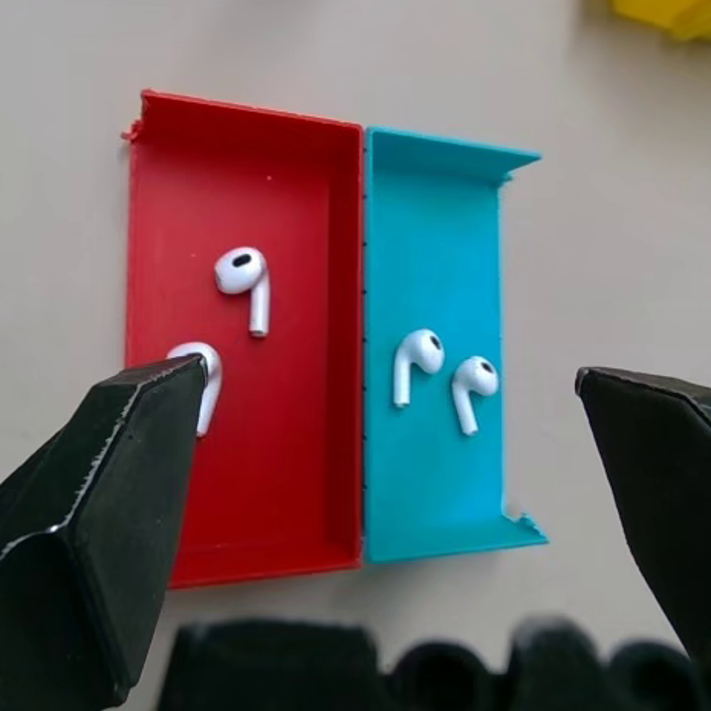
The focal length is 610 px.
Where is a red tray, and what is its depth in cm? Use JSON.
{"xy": [227, 176], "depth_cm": 21.2}
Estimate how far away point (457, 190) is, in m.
0.243
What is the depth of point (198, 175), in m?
0.209
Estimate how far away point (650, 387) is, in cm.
8.2
